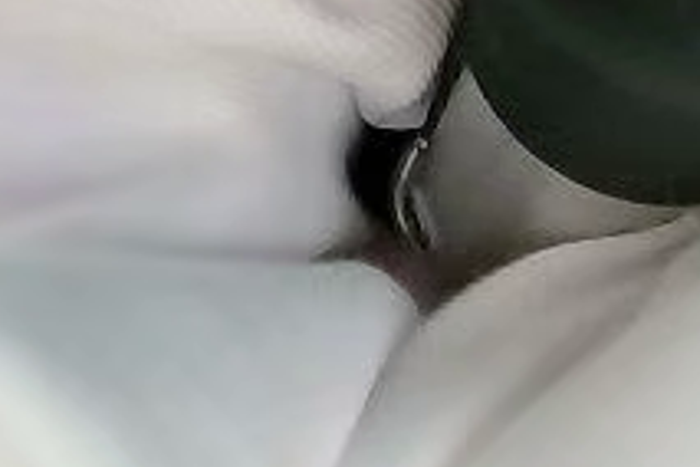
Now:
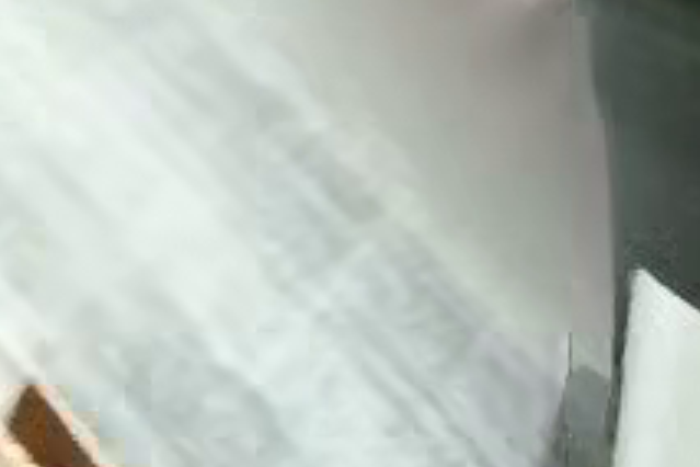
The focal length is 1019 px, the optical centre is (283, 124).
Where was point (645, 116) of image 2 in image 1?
on the gripper
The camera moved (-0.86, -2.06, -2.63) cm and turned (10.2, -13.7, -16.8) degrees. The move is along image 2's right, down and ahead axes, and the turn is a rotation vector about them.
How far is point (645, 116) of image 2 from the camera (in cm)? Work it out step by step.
Same point in image 1: it moves with the camera, so can't triangulate
Depth by eye ≈ 6.2 cm
